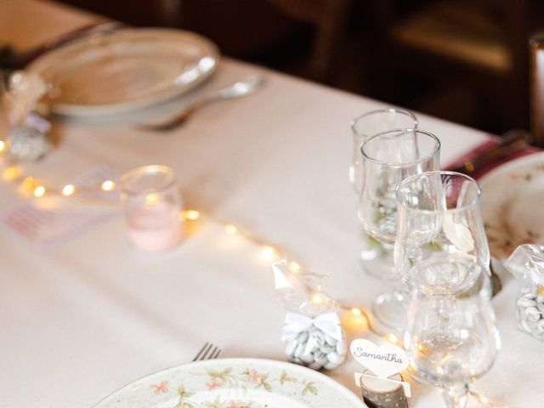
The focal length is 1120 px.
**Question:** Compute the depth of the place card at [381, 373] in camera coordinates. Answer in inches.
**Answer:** 35.5

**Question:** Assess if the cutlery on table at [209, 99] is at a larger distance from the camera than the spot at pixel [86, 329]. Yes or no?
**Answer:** Yes

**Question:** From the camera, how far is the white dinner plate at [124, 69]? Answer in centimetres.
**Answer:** 154.9

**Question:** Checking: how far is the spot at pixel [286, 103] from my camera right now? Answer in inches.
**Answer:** 55.3

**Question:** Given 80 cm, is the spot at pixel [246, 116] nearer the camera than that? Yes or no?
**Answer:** No

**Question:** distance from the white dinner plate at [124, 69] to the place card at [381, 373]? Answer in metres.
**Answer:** 0.780

